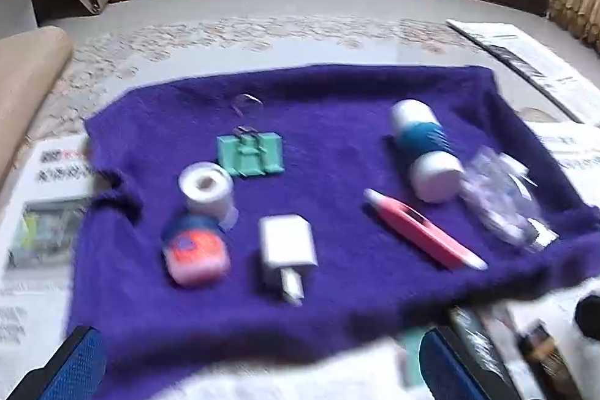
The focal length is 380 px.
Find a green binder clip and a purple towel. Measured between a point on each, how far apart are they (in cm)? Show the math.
Green binder clip: at (250, 153), depth ≈ 25.7 cm
Purple towel: at (331, 115), depth ≈ 30.5 cm
Offset across the image ≈ 7.9 cm
Depth offset = 30.5 - 25.7 = 4.8 cm
Total distance = √(offset across the image² + depth offset²) = √(7.9² + 4.8²) = 9.2 cm
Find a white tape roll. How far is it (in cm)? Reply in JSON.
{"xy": [206, 188], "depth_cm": 21.9}
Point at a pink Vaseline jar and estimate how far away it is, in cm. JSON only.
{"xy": [194, 253], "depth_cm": 20.3}
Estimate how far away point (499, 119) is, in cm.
28.2
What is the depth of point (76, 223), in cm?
24.4
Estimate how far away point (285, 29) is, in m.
0.43
